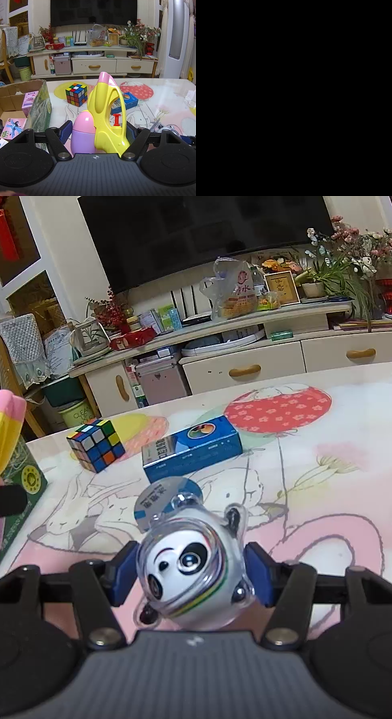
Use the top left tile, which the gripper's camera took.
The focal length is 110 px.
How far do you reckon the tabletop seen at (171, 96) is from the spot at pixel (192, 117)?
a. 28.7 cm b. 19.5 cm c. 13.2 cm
c
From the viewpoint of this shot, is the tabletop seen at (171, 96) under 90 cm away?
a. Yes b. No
a
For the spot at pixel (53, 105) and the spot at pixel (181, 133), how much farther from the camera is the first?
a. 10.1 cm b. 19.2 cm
a
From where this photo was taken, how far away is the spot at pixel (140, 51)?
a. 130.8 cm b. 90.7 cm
a
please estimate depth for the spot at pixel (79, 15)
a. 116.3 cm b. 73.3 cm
a
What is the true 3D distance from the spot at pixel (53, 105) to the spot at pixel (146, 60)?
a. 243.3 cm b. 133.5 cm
b
